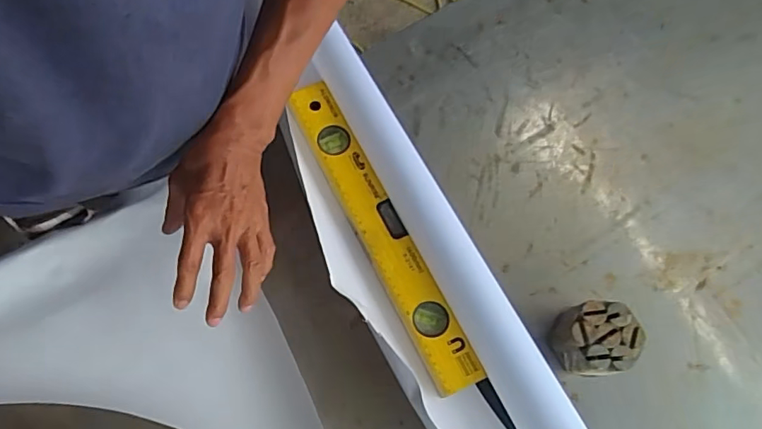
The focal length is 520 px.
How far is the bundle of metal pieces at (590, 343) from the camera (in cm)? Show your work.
Edge pixels: (546, 338), (645, 338)
Actual span ≈ 10.2 cm
Apparent span = 645 - 546 = 99 px
Depth = focal length × actual span / apparent span = 520 × 10.2 / 99 = 53.6 cm
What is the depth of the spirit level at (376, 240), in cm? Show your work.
Edge pixels: (304, 85), (466, 388)
Actual span ≈ 38.2 cm
Apparent span = √((466 - 304)² + (388 - 85)²) = 344 px
Depth = focal length × actual span / apparent span = 520 × 38.2 / 344 = 57.7 cm
